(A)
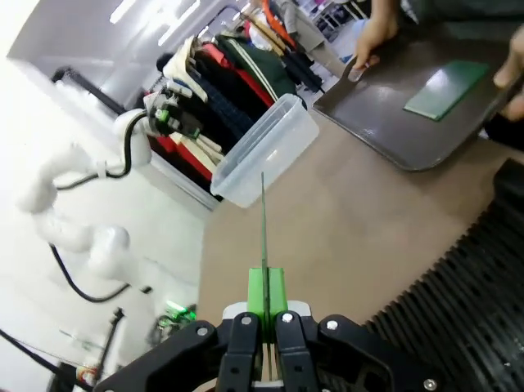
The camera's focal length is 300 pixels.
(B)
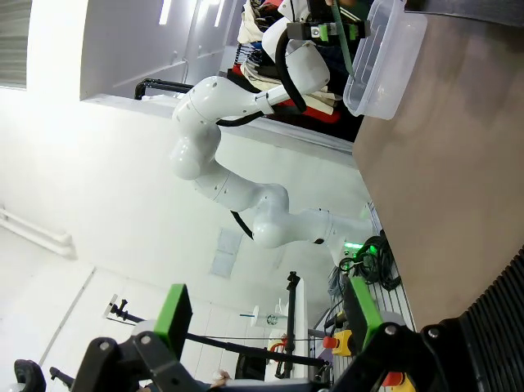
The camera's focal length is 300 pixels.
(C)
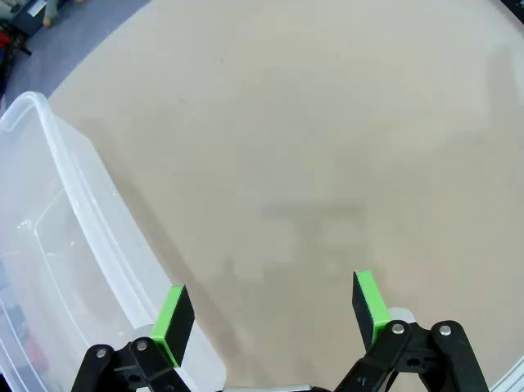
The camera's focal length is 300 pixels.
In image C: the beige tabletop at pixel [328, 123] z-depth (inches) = 10
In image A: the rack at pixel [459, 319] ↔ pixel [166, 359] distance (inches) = 9
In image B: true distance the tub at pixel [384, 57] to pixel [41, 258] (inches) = 143
